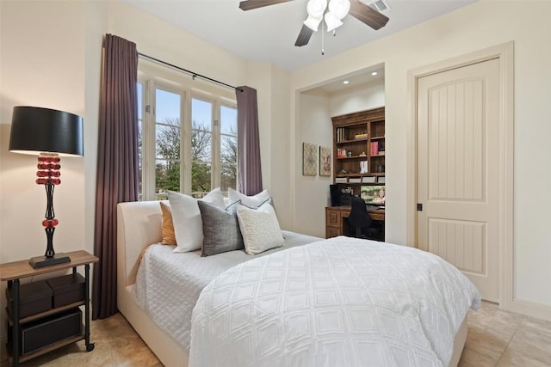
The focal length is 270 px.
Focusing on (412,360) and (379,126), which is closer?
(412,360)

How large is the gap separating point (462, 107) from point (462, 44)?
610 mm

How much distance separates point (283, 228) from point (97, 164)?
2463mm

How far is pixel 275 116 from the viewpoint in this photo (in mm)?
3791

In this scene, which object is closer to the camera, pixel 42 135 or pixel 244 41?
pixel 42 135

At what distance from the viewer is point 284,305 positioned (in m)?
1.05

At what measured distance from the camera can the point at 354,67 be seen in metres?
3.39

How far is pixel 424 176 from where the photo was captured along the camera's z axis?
2920 mm

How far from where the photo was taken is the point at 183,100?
3102 millimetres

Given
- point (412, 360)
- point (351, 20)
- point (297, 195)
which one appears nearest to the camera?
point (412, 360)

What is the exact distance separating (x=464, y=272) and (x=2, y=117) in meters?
4.09

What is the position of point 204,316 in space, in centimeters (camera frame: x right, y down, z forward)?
(-32, 60, 119)

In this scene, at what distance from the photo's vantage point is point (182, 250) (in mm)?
1971

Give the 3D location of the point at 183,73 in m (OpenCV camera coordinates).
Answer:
(-1.04, -1.25, 3.02)

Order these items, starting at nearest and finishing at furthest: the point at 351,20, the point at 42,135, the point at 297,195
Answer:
the point at 42,135 < the point at 351,20 < the point at 297,195

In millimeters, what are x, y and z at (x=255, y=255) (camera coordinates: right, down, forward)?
(-146, 524, 1924)

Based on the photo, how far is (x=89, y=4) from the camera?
218 cm

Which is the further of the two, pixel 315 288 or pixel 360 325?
pixel 315 288

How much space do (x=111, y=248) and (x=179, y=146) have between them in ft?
4.22

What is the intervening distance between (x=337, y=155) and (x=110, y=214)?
379cm

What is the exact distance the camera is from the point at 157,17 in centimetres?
275

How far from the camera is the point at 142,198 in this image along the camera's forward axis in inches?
106

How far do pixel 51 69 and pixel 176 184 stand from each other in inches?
56.9
